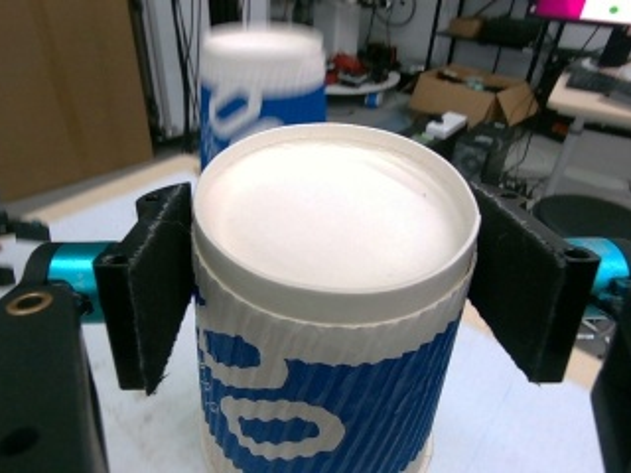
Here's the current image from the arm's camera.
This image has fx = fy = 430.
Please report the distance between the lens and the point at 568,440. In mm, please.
Roughly 434 mm from the viewpoint.

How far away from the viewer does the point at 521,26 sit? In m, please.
Around 2.624 m.

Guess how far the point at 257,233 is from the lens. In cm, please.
8.2 cm.

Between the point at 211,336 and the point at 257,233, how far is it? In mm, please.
~24 mm

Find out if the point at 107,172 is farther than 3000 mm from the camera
No

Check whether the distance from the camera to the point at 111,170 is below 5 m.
Yes

